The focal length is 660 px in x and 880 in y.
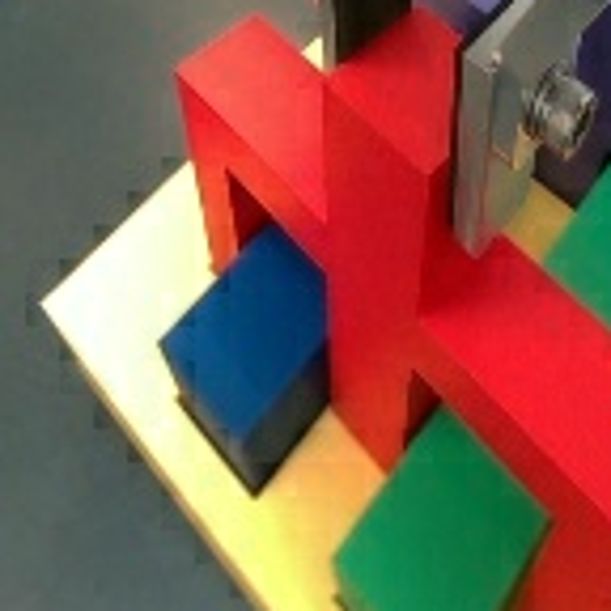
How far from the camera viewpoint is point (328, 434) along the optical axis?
8.31 inches

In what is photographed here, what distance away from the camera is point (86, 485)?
0.903 ft

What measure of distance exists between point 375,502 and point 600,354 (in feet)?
0.212

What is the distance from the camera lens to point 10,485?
28.0 centimetres

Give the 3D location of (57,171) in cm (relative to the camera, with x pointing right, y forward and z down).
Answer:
(-12.4, 35.0, -5.1)

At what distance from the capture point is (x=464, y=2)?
0.230 meters

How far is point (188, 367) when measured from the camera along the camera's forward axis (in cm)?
19.6

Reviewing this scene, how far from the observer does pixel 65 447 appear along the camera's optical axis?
11.18 inches

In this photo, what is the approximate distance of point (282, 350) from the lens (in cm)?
19.4

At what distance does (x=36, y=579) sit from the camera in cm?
26.2

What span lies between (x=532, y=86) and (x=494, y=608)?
98 mm

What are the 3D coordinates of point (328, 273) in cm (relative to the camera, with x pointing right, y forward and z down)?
(0.6, 16.9, -0.6)

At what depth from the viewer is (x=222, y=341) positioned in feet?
0.649

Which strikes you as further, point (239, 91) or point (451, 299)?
point (239, 91)

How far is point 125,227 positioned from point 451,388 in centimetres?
15.4

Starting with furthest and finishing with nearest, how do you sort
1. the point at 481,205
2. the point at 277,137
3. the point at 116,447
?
the point at 116,447
the point at 277,137
the point at 481,205

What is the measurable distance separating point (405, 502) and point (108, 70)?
0.283 metres

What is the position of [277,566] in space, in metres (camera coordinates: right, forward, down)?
(-0.008, 0.196, 0.057)

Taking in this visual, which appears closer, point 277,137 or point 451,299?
point 451,299

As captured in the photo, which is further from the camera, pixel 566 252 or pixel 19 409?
pixel 19 409

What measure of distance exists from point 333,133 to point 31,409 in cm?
20.5

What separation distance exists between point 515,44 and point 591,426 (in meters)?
0.062

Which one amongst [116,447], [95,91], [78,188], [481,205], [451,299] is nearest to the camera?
[481,205]
